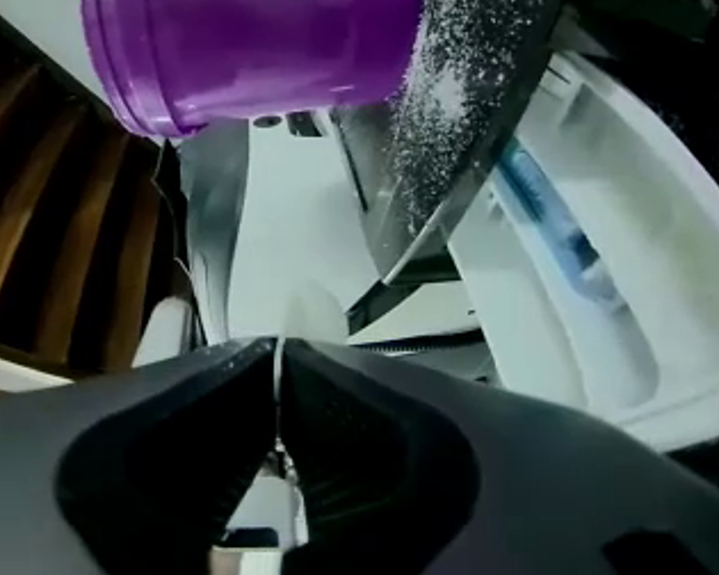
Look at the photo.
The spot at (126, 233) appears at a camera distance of 136.0 centimeters.
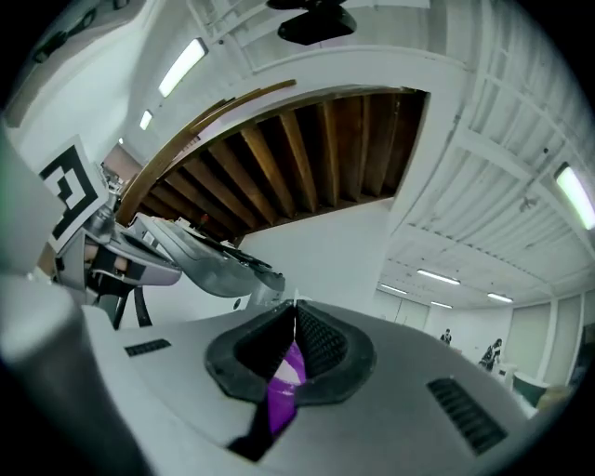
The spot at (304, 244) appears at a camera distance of 166.0 centimeters.
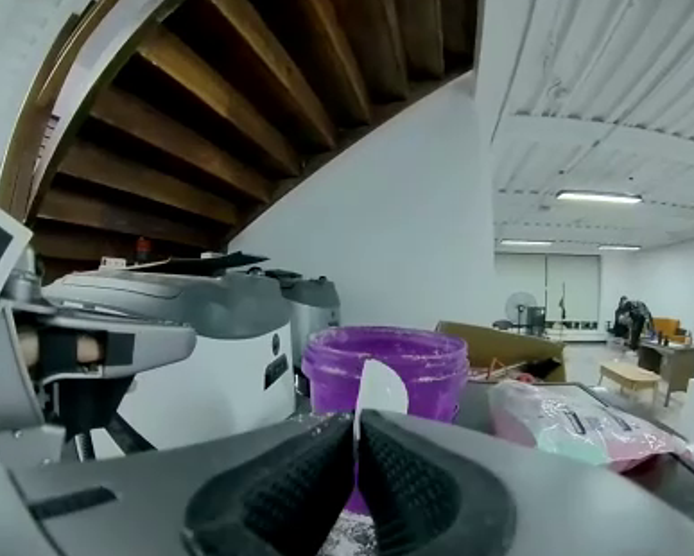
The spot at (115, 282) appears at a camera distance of 44.5 centimeters.
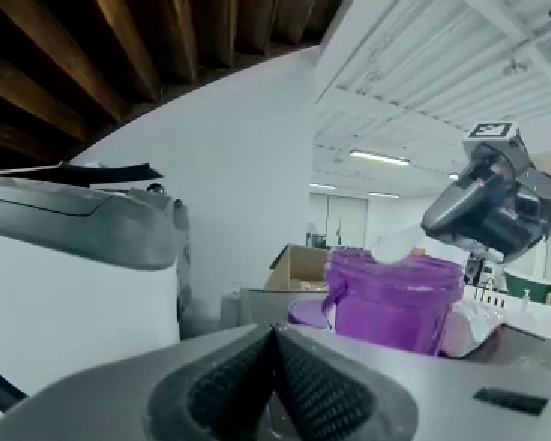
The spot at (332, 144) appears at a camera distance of 388.4 centimeters.
